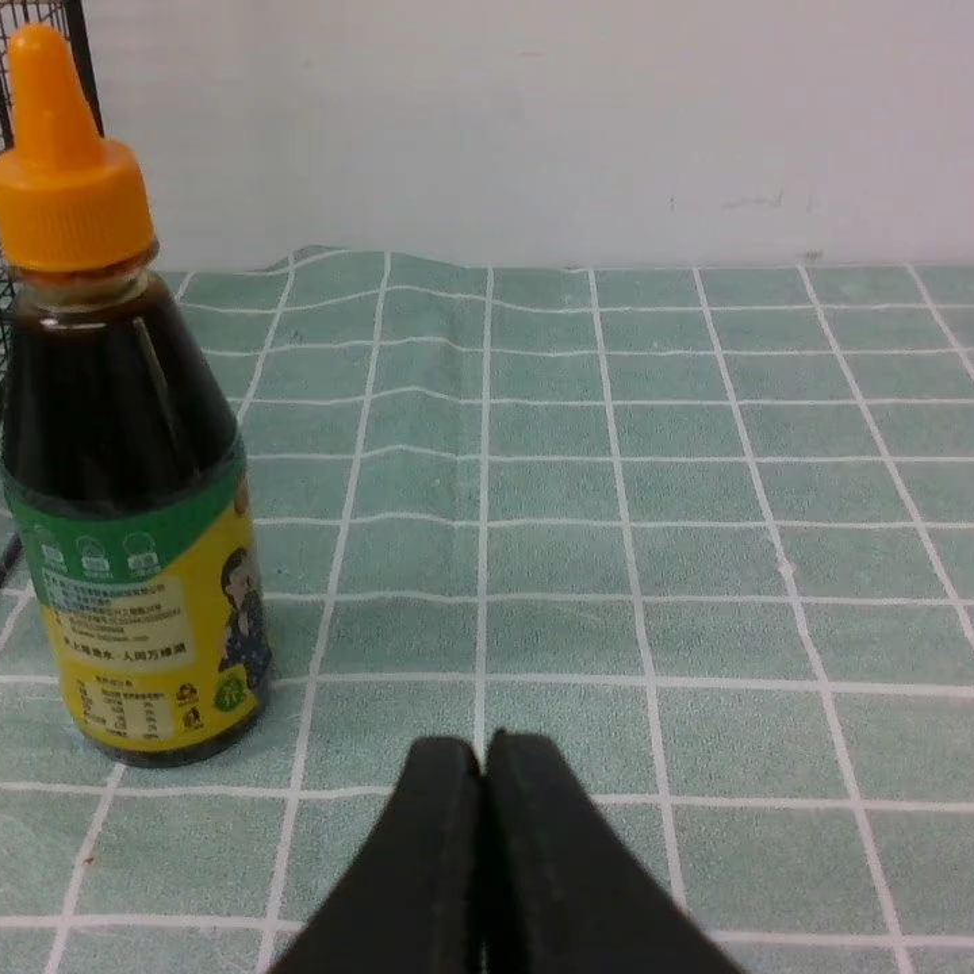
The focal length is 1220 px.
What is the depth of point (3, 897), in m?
0.286
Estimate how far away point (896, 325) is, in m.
0.533
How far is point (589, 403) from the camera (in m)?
0.477
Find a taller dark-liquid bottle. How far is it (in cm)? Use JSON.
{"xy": [127, 447], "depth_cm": 26.8}
